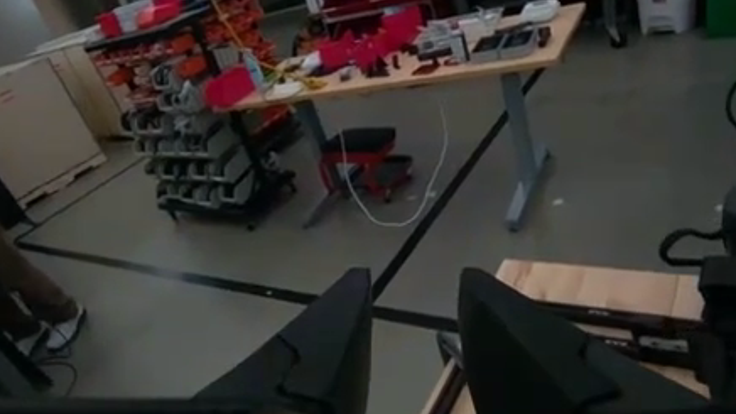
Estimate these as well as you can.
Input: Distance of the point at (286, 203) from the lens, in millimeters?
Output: 3619
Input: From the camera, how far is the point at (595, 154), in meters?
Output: 3.003
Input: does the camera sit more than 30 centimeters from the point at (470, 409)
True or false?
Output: true
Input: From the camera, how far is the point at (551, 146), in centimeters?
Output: 323.3
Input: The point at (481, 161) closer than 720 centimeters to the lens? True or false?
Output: true
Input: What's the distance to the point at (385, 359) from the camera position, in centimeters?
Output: 215.2
